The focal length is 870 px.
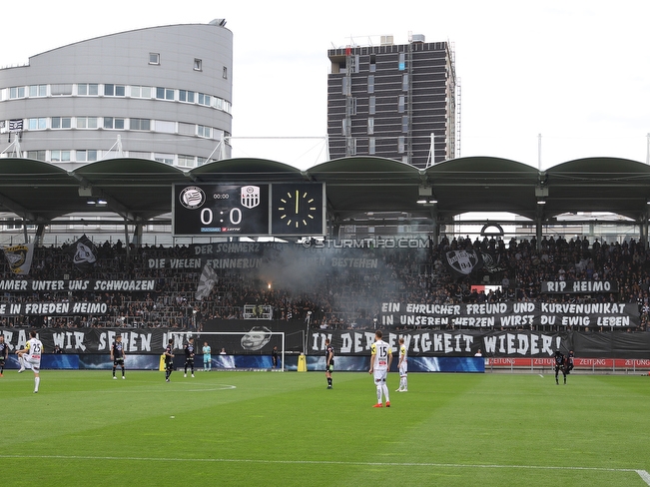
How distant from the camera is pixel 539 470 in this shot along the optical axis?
12.0 meters

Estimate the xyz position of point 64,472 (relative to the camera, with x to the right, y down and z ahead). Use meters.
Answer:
(-3.47, 3.06, 11.75)

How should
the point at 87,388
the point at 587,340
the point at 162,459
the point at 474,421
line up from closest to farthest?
the point at 162,459 < the point at 474,421 < the point at 87,388 < the point at 587,340

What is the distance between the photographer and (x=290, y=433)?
16223mm

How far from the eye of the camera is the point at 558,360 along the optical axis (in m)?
35.3

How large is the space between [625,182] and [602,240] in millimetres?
9605

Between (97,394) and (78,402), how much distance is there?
11.5 ft

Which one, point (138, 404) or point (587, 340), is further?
point (587, 340)

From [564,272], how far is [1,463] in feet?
160

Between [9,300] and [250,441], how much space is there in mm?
49304

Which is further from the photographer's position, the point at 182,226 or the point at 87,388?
the point at 182,226

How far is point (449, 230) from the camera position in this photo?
64.1m

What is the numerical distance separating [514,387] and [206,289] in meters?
29.0

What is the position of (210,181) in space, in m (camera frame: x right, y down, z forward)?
(-7.04, -3.84, 53.63)

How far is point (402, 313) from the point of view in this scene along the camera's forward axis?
179 feet

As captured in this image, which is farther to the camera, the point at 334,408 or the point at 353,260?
the point at 353,260

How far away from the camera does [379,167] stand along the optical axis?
49.7m

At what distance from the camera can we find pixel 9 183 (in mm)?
54937

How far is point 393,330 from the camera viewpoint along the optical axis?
2088 inches

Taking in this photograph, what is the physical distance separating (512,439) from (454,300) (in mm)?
40874

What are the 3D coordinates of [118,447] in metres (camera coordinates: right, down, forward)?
(-3.33, 3.29, 14.14)

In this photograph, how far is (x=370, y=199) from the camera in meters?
58.5

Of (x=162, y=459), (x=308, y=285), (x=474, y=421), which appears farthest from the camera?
(x=308, y=285)
